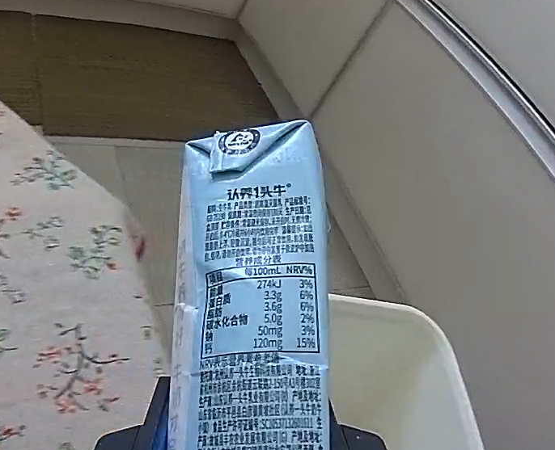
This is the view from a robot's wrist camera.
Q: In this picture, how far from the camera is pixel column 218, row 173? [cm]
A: Approximately 11.3 centimeters.
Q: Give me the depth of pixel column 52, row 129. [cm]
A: It's about 72.4 centimeters away.
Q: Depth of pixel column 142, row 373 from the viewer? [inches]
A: Roughly 10.6 inches from the viewpoint.
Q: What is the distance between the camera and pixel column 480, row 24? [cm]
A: It's roughly 59.1 centimeters from the lens.
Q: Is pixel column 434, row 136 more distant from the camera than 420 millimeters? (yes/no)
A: yes
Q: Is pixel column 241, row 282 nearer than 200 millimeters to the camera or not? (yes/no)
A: yes
